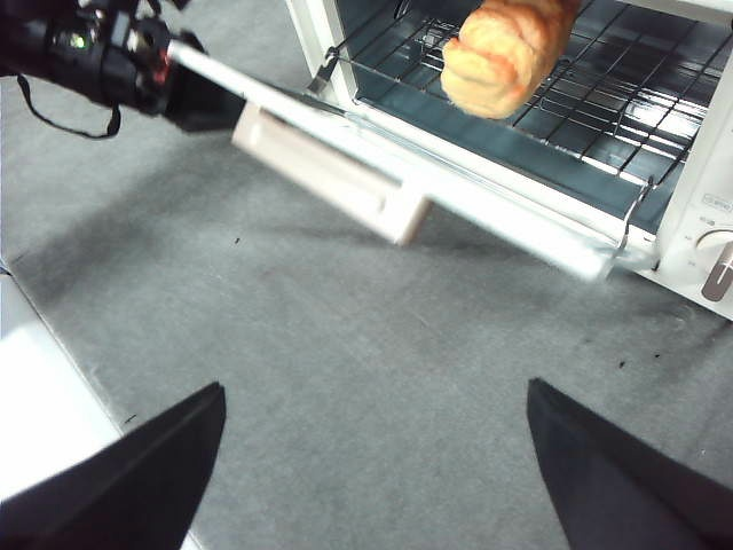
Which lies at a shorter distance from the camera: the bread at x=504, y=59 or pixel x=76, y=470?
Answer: pixel x=76, y=470
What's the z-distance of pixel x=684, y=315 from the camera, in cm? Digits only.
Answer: 33.5
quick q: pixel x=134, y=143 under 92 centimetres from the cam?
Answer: yes
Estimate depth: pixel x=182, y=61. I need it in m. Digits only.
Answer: 0.342
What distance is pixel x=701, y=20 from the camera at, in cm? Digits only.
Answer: 19.7
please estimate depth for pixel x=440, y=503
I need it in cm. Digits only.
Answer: 30.2
